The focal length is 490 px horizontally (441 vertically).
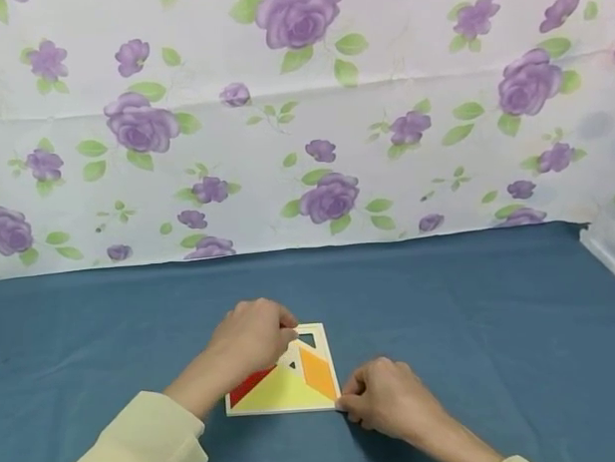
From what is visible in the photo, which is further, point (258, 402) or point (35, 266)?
point (35, 266)

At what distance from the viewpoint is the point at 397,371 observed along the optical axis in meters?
0.491

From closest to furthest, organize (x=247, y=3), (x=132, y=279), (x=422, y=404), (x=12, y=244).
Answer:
(x=422, y=404), (x=247, y=3), (x=12, y=244), (x=132, y=279)

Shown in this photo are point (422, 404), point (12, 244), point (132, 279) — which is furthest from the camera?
point (132, 279)

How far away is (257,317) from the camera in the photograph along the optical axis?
18.46 inches

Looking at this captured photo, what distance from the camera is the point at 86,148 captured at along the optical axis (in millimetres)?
562

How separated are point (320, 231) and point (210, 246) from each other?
162 mm

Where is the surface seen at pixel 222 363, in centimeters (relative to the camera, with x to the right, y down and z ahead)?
(-7.2, 12.6, 40.8)

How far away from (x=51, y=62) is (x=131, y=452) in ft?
1.440

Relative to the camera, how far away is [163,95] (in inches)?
21.64

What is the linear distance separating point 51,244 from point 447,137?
0.546 m

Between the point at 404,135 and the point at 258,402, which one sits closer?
the point at 258,402

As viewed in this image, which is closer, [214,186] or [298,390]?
[298,390]

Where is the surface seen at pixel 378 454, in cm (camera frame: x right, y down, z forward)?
(7.3, 25.4, 50.5)

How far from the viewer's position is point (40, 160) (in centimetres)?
55.9

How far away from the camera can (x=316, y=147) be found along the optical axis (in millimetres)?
651

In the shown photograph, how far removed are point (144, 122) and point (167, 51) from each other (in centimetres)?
8.9

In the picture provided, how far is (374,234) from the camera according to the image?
753 millimetres

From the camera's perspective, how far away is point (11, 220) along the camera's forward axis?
23.79 inches

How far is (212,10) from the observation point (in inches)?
20.20

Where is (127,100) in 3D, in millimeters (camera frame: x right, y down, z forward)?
(-200, -163, 539)

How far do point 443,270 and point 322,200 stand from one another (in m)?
0.210

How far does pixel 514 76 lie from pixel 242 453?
1.837 feet
